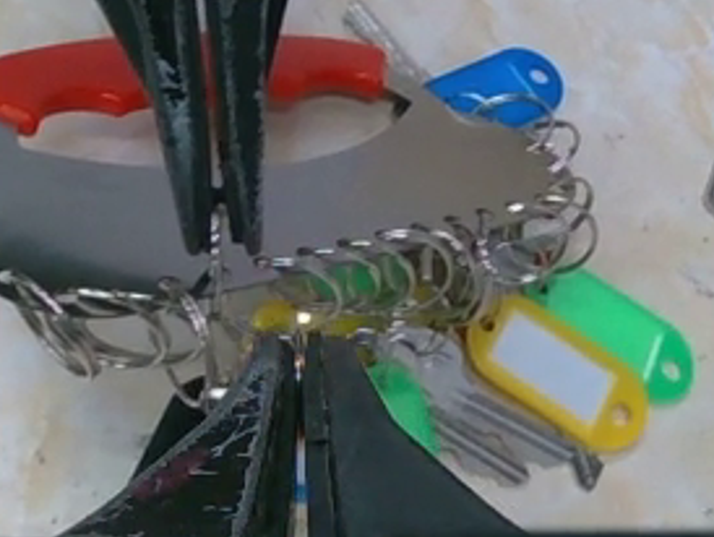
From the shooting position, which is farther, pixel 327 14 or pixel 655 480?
pixel 327 14

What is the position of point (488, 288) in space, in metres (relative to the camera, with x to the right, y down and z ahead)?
(0.029, 0.004, 0.227)

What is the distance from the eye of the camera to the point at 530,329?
0.246 m

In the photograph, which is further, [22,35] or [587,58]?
[587,58]

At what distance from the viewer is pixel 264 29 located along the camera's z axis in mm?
152

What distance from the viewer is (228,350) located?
0.182m

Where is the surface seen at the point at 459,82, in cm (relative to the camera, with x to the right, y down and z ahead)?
(2.7, -4.9, 26.8)

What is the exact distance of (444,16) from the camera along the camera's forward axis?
0.289m

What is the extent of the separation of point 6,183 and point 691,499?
0.171 metres

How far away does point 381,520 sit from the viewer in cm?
8.3

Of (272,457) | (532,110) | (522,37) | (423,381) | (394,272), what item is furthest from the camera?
(522,37)

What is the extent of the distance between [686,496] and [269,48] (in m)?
0.155

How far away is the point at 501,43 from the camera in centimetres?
29.0

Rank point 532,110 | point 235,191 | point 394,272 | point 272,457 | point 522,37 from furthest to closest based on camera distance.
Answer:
point 522,37, point 532,110, point 394,272, point 235,191, point 272,457

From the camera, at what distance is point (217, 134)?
16.1 cm

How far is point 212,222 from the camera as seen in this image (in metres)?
0.171

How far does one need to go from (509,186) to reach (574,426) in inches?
2.31

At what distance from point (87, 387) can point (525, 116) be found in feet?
0.423

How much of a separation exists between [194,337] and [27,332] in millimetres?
62

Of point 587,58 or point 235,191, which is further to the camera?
point 587,58

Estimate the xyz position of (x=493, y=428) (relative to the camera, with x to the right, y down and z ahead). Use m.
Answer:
(0.032, 0.037, 0.242)

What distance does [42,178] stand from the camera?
0.191 m

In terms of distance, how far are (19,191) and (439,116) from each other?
3.91 inches
